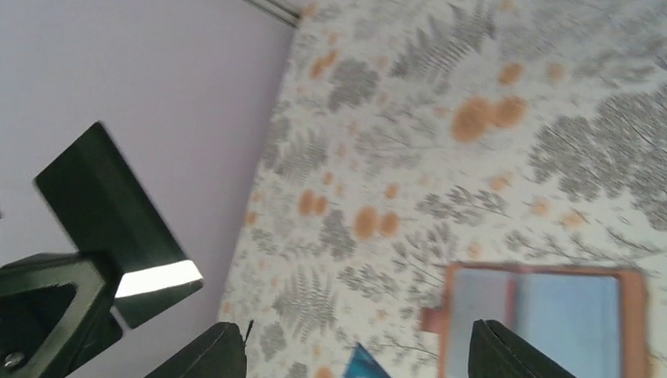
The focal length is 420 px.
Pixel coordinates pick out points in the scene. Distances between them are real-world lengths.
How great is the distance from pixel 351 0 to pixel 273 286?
465mm

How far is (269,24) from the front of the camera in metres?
0.824

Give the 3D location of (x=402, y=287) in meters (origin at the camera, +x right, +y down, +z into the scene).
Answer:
(0.071, 0.101, 0.423)

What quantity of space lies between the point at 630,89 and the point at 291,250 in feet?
1.508

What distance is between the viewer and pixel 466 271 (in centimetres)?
36.6

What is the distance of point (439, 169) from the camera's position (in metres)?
0.423

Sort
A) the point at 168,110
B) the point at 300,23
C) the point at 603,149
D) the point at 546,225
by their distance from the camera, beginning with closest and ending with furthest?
the point at 603,149 < the point at 546,225 < the point at 168,110 < the point at 300,23

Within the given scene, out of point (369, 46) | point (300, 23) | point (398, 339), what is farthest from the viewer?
point (300, 23)

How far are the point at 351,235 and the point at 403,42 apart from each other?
25.4 cm

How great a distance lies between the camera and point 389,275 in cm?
44.2

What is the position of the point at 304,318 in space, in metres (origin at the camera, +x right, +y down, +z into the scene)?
(-0.038, 0.170, 0.547)

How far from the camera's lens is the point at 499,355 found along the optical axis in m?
0.077

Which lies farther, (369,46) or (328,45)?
(328,45)

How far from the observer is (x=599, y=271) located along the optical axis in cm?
27.8

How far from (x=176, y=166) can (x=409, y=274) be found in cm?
49.9

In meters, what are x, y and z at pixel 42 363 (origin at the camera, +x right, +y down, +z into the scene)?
(-0.137, 0.082, 0.199)

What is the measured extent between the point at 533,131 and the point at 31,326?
36.8 centimetres

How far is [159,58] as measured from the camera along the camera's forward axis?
72.0 centimetres

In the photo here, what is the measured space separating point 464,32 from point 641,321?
32.3cm

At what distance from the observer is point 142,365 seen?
0.742m

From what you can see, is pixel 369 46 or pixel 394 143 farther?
pixel 369 46

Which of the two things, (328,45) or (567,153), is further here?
(328,45)

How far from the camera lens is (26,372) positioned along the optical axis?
0.199 meters
